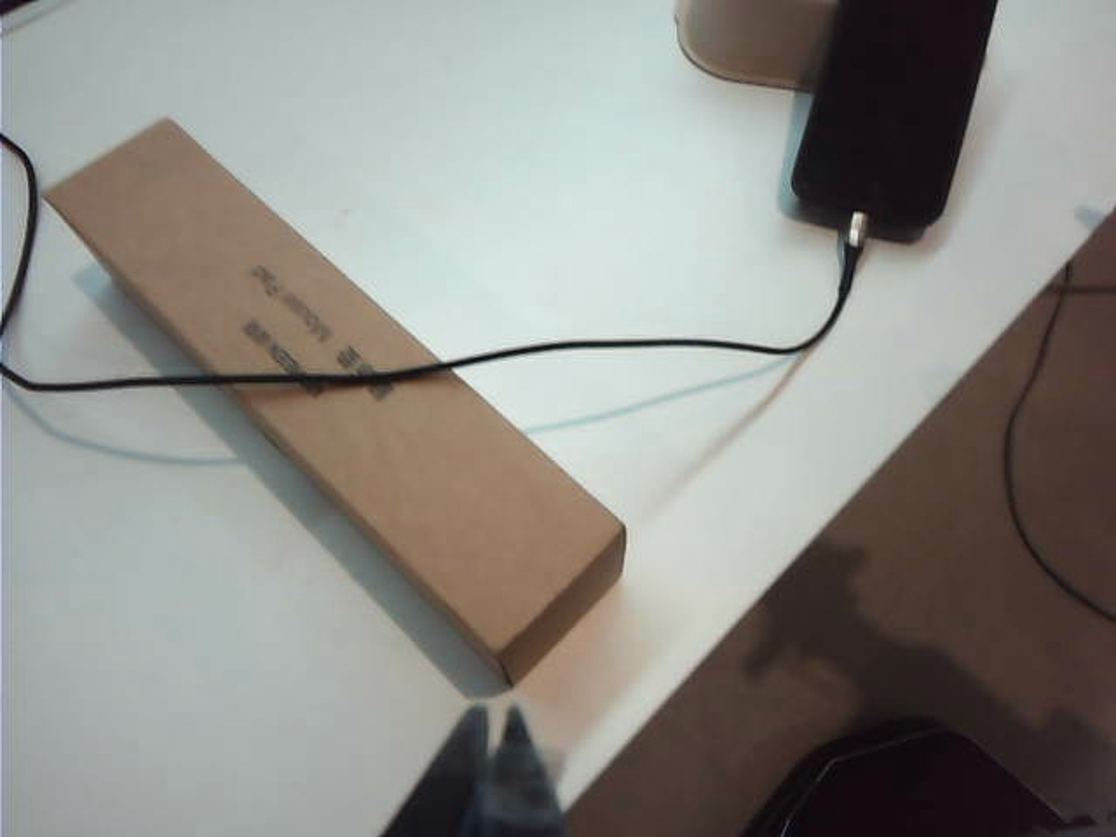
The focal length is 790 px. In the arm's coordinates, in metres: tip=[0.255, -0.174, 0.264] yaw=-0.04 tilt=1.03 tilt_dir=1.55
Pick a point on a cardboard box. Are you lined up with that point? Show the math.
Cardboard box: pixel (490, 527)
Where the gripper would land if it went straight down: (562, 832)
Gap right in the image ≈ -0.026 m
Gap up in the image ≈ 0.093 m
Image right, in the arm's axes = (cos(yaw), sin(yaw)) = (cos(-0.04), sin(-0.04)) = (0.999, -0.040)
Image up, in the arm's axes = (-sin(yaw), cos(yaw)) = (0.040, 0.999)
Move = gap right × image right + gap up × image up = -0.026 × (0.999, -0.040) + 0.093 × (0.040, 0.999) = (-0.022, 0.094) m
Goal = tip + move = (0.255, -0.174) + (-0.022, 0.094) = (0.233, -0.080) m
Distance to move = √((-0.022)² + 0.094²) = 0.097 m
Lined up (within 0.02 m)? 0.097 ≥ 0.02, so no
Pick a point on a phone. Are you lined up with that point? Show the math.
Phone: pixel (897, 86)
Where the gripper would land if it went straight down: (562, 832)
Gap right in the image ≈ 0.171 m
Gap up in the image ≈ 0.352 m
Image right, in the arm's axes = (cos(yaw), sin(yaw)) = (cos(-0.04), sin(-0.04)) = (0.999, -0.040)
Image up, in the arm's axes = (-sin(yaw), cos(yaw)) = (0.040, 0.999)
Move = gap right × image right + gap up × image up = 0.171 × (0.999, -0.040) + 0.352 × (0.040, 0.999) = (0.185, 0.345) m
Goal = tip + move = (0.255, -0.174) + (0.185, 0.345) = (0.440, 0.171) m
Distance to move = √(0.185² + 0.345²) = 0.391 m
Lined up (within 0.02 m)? 0.391 ≥ 0.02, so no
